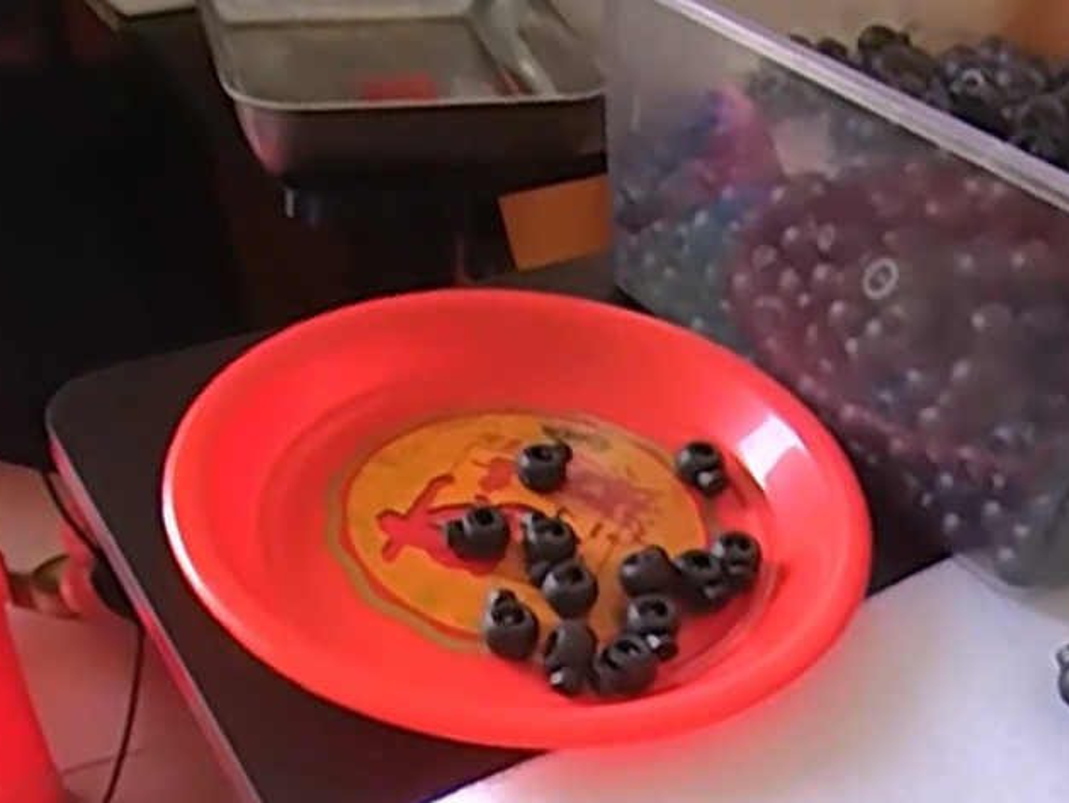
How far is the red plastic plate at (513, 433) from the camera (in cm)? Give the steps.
Endpoints: (163, 517), (871, 521)
Actual size: about 24.5 cm
Size in the image = sqrt((871 - 163)^2 + (521 - 517)^2) = 708 px
Focal length: about 1310 px
Distance from the camera = focal length * actual size / size in the image = 1310 * 24.5 / 708 = 45.3 cm
